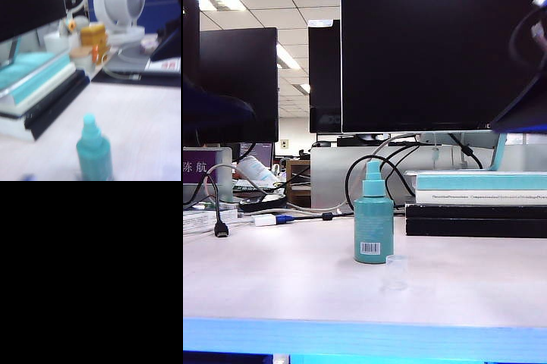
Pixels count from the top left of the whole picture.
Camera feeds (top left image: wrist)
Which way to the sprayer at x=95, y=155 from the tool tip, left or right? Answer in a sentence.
From the hand's current position, the sprayer at x=95, y=155 is to the right.

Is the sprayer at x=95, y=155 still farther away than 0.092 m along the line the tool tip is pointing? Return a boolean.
true

